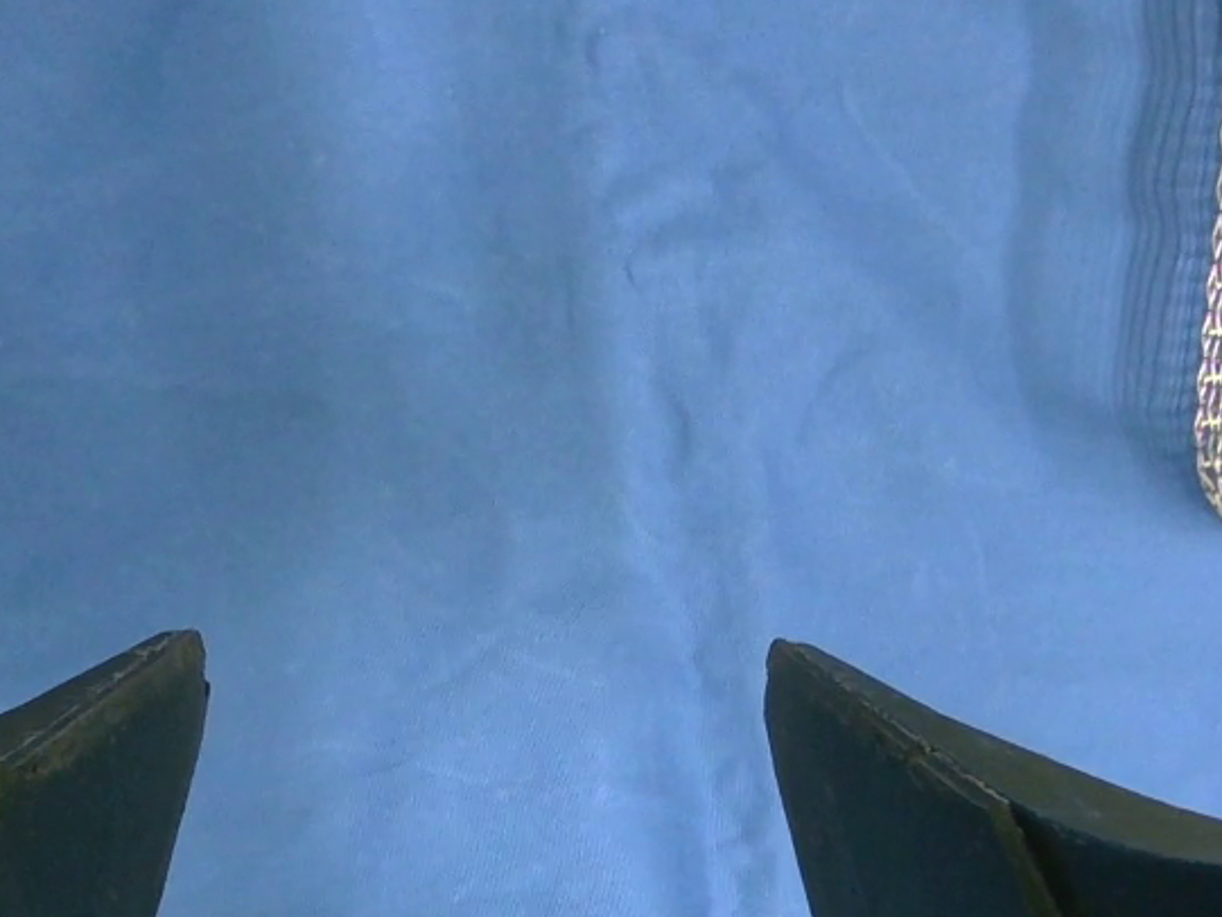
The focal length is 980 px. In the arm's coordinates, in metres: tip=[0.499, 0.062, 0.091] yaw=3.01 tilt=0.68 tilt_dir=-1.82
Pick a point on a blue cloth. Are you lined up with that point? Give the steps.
Blue cloth: at (509, 348)
Where the gripper would land if it went straight down: (458, 562)
Offset right in the picture ≈ 0.011 m
Offset up in the picture ≈ 0.046 m
Picture right, in the arm's axes = (cos(yaw), sin(yaw)) = (cos(3.01), sin(3.01)) = (-0.991, 0.131)
Picture up, in the arm's axes = (-sin(yaw), cos(yaw)) = (-0.131, -0.991)
Move = offset right × picture right + offset up × picture up = 0.011 × (-0.991, 0.131) + 0.046 × (-0.131, -0.991) = (-0.017, -0.044) m
Goal = tip + move = (0.499, 0.062) + (-0.017, -0.044) = (0.482, 0.018) m
Length of the move = √((-0.017)² + (-0.044)²) = 0.047 m
Lined up (within 0.02 m)? 0.047 ≥ 0.02, so no
